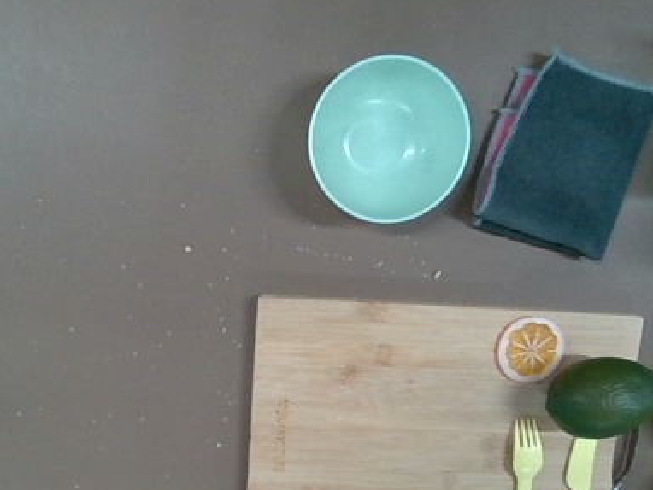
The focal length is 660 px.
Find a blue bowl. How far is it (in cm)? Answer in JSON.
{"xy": [390, 132], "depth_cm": 51.9}
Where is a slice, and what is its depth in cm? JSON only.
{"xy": [530, 342], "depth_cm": 55.4}
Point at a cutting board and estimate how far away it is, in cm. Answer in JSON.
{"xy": [387, 407], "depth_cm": 57.0}
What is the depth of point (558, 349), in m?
0.556
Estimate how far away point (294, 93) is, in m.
0.527
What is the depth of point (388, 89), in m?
0.500
